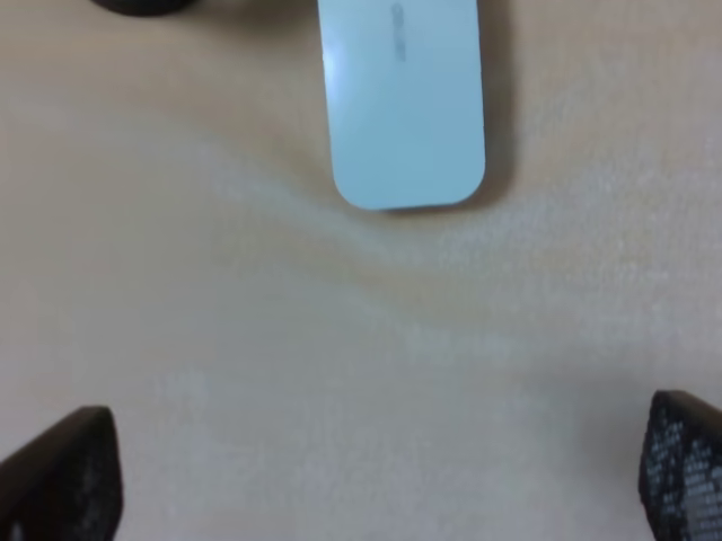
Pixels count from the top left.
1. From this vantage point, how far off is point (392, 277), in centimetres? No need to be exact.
29
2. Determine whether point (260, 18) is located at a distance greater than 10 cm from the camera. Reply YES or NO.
YES.
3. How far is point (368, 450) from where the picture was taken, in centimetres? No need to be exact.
30
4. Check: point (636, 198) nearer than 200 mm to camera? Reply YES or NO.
NO.
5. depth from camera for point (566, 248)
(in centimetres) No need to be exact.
28
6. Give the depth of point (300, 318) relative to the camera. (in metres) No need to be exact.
0.30
